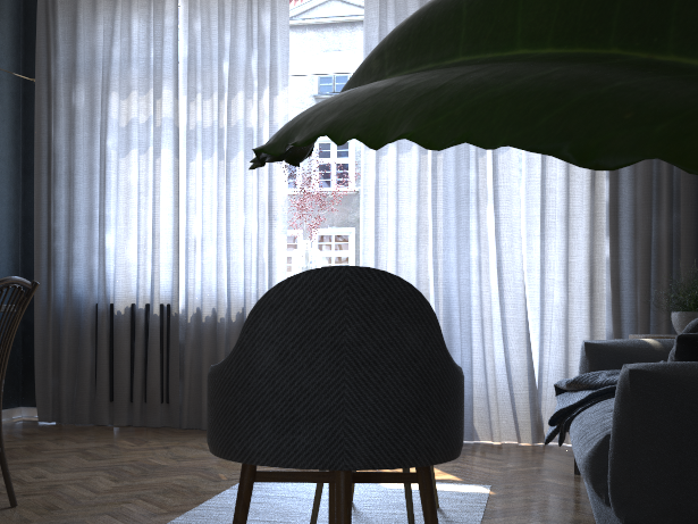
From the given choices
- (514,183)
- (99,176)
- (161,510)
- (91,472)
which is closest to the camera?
(161,510)

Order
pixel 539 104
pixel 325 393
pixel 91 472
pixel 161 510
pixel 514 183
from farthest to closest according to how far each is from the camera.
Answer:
1. pixel 514 183
2. pixel 91 472
3. pixel 161 510
4. pixel 325 393
5. pixel 539 104

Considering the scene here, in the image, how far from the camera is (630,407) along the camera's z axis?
7.60ft

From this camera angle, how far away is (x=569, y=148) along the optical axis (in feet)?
0.75

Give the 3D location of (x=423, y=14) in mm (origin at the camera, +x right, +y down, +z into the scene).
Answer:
(25, -82, 342)

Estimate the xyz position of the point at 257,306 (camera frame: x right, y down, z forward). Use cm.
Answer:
(-21, 10, 227)

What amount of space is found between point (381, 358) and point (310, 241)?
380cm

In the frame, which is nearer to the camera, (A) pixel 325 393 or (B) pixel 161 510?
(A) pixel 325 393

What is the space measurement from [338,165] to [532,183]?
1.23 metres

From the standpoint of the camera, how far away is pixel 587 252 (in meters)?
5.51

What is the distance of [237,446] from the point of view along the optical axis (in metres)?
2.31

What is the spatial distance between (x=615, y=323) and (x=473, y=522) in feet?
7.63

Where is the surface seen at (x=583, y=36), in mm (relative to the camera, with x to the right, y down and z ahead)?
(64, -61, 285)

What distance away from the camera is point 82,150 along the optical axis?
240 inches

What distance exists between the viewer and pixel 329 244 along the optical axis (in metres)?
6.17

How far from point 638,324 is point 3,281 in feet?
11.3

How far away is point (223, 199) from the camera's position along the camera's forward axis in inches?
231

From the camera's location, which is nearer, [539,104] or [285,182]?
[539,104]

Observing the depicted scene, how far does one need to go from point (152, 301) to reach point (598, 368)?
2.75 m

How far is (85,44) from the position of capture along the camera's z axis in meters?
6.10

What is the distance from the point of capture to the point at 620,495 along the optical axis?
2.37 m

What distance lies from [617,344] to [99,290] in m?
3.13

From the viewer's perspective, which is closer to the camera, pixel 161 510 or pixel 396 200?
pixel 161 510
